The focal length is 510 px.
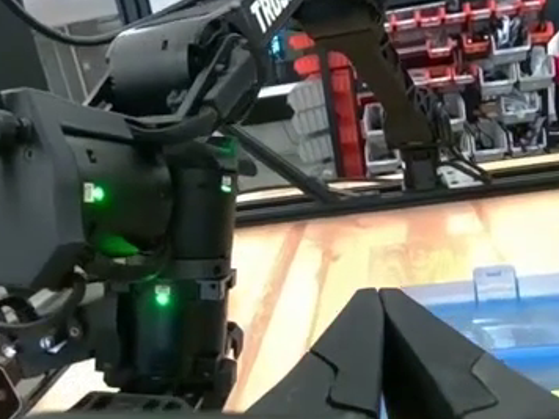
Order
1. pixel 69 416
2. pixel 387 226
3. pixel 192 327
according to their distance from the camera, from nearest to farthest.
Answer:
pixel 69 416 → pixel 192 327 → pixel 387 226

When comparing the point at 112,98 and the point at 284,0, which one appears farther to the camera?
the point at 284,0

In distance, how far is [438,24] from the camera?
206.3 cm

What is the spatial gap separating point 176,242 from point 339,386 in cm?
20.4

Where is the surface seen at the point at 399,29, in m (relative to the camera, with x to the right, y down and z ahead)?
(0.516, -0.772, 2.154)

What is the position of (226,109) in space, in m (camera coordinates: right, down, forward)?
(-0.025, -0.049, 0.253)

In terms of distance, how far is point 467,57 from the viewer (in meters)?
2.084

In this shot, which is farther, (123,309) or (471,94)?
(471,94)

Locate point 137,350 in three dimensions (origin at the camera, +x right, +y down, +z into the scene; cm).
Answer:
(-7.1, 7.1, 26.1)

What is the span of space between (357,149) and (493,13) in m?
0.862

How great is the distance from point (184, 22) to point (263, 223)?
504mm

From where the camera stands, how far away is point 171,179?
25.4cm

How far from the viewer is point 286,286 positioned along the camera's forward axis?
0.548 metres

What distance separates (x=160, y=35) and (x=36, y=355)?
173 mm

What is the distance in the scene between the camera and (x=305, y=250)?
0.631 meters

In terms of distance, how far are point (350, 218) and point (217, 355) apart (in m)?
0.448

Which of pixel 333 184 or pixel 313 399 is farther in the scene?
pixel 333 184

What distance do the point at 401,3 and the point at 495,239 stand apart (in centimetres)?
183.9

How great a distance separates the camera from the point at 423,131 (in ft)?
2.175

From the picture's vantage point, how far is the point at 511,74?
2.001 meters

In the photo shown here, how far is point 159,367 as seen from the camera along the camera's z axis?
0.259m

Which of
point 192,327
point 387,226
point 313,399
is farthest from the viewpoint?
point 387,226

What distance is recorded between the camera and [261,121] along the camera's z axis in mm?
3541
